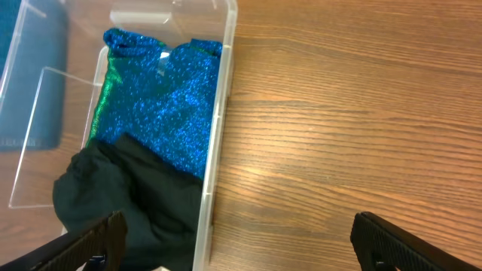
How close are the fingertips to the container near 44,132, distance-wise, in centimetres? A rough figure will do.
about 44 cm

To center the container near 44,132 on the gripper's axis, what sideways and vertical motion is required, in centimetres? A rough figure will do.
32 cm left, 9 cm down

